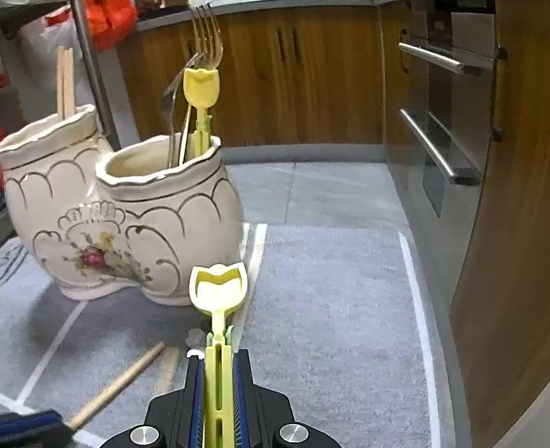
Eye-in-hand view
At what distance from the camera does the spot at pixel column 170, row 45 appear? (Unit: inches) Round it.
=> Around 58 inches.
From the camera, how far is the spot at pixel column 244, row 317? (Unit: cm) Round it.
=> Around 22 centimeters.
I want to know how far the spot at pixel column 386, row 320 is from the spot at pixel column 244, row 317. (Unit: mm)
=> Around 91 millimeters.
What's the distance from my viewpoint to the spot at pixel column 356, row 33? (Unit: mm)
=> Around 1386 millimeters.
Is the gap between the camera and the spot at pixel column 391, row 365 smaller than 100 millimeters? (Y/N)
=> N.
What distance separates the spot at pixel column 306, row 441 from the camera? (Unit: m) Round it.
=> Around 0.07 meters.
